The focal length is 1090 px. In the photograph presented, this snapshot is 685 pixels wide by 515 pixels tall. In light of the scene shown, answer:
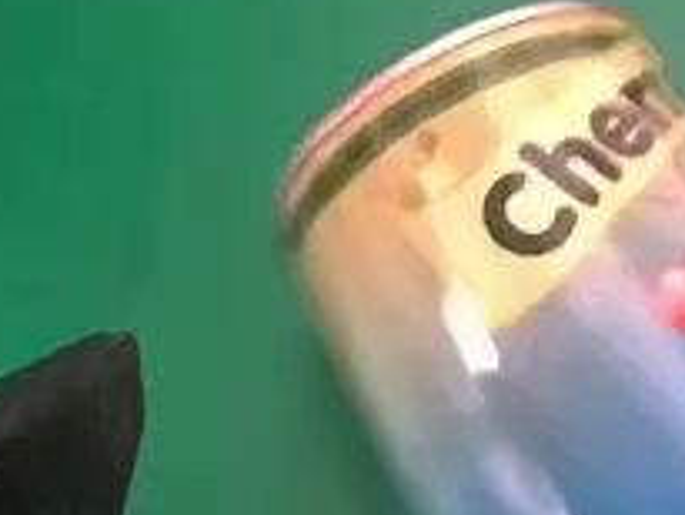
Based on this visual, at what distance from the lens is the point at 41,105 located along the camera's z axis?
22.6cm

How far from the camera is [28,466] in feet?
0.283

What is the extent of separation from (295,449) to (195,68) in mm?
81

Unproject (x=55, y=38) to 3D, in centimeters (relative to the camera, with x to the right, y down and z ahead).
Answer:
(-6.0, -4.6, 23.2)

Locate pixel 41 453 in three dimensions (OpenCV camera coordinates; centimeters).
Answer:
(-2.3, 1.5, 8.8)

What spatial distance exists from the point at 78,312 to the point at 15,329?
0.012 m

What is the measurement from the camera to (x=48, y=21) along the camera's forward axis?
0.233m

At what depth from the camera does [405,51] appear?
0.718 ft

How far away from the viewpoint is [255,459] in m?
0.196

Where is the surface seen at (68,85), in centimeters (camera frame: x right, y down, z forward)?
(-5.6, -3.6, 22.7)

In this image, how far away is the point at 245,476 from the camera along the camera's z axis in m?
0.195

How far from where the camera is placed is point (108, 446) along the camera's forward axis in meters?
0.101

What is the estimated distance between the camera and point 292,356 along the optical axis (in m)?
0.201

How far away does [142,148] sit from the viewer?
220 millimetres
